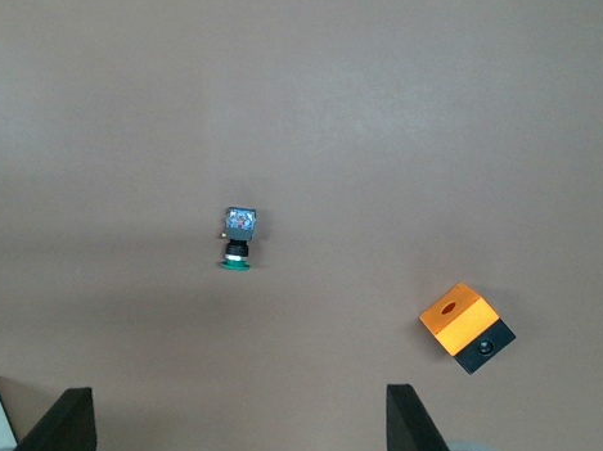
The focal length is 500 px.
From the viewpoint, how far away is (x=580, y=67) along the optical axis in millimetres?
621

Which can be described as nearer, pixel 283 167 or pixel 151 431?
pixel 283 167

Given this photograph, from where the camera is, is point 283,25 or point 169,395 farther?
point 169,395

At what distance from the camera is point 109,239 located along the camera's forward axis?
25.22 inches

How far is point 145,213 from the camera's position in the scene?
0.637 metres

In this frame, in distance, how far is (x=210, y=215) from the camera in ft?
2.097

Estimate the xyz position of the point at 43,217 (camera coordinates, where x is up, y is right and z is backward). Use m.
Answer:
(0.010, -0.340, -0.634)

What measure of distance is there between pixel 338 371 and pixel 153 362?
249mm

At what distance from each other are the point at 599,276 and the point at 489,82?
28.8cm

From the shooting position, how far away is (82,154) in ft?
2.048

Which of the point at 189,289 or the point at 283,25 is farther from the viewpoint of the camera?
the point at 189,289

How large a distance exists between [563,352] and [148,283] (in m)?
0.554

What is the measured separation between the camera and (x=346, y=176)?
0.636 metres

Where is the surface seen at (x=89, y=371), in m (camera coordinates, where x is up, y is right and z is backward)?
(-0.200, -0.290, -0.665)

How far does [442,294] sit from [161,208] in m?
0.382

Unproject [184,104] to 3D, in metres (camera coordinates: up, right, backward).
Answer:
(0.153, -0.148, -0.618)

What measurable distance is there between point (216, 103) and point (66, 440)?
0.537 meters

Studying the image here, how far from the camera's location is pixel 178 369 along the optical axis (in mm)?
667

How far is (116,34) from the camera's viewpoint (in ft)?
1.980

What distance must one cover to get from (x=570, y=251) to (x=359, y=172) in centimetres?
28.9

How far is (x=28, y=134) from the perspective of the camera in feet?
2.030
